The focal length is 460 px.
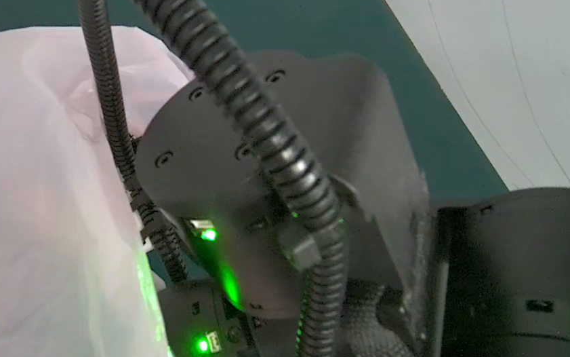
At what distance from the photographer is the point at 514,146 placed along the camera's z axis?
72.6cm

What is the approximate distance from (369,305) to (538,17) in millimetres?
662

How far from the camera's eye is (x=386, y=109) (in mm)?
124

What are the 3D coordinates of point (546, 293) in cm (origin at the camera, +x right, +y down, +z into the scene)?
(6.6, 2.9, 13.5)

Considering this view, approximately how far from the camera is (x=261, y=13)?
23.72 inches

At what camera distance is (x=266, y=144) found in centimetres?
7.9

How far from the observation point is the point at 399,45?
0.73 metres

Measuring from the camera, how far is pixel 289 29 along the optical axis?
0.62 m

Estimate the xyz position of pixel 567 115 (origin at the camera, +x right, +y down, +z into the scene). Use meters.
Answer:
(0.341, -0.069, 0.676)

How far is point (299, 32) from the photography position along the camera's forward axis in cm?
62.6

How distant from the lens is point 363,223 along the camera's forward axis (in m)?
0.10

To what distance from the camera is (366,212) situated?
0.340ft

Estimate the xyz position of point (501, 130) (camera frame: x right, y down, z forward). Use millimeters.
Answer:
(290, -59, 732)

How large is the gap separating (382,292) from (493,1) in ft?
2.23
